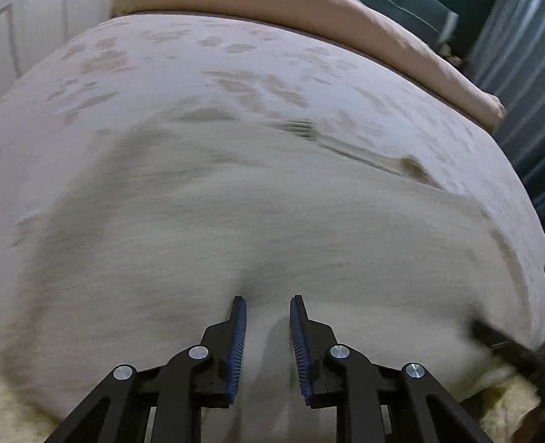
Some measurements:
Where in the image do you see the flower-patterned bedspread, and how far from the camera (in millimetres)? (112,60), 276 mm
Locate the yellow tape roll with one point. Not in frame.
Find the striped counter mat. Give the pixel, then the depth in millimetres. Not in the image.
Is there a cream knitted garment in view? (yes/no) Yes.
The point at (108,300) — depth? 111 mm.
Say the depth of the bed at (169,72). 278 mm.
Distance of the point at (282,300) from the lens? 131 mm.
